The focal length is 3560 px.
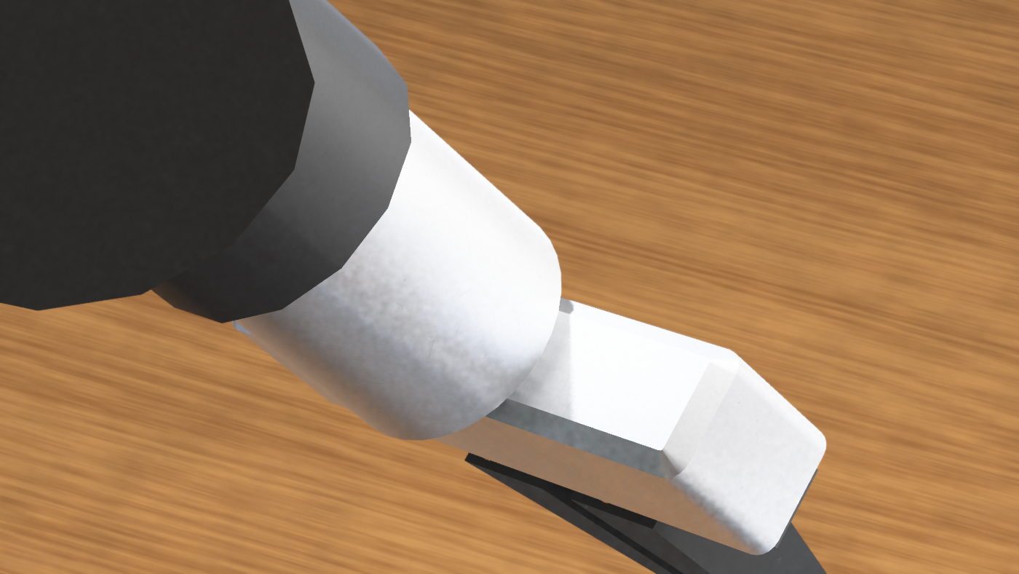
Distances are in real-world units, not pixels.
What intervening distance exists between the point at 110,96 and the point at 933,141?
2.514m

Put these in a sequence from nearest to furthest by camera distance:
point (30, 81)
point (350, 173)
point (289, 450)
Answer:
point (30, 81)
point (350, 173)
point (289, 450)

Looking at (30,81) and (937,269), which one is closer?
(30,81)

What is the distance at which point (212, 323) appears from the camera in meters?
2.836

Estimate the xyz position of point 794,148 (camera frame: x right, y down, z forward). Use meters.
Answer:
(0.243, -0.118, 3.035)

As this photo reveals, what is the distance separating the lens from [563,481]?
706 millimetres

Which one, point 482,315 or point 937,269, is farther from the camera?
point 937,269

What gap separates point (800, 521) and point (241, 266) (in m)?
2.071

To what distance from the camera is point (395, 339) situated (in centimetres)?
65.4

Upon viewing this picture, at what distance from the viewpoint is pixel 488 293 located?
662 millimetres

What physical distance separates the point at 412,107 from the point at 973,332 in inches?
21.27

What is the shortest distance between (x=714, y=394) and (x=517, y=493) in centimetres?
203.8

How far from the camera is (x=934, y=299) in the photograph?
2880 millimetres

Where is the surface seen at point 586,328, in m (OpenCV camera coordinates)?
(0.015, 0.008, 0.676)

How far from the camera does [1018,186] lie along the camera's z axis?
3.000 metres

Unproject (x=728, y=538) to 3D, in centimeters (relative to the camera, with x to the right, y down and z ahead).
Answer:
(4.1, 4.8, 67.4)

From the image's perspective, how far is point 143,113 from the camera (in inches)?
22.64

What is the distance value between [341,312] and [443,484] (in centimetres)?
205.4

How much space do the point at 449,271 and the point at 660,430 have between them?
0.048 m

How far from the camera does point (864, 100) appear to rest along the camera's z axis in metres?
3.092

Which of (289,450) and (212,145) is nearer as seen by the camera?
(212,145)

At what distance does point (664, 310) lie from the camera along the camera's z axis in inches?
112.63

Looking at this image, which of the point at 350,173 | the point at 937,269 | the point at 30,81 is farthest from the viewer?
the point at 937,269
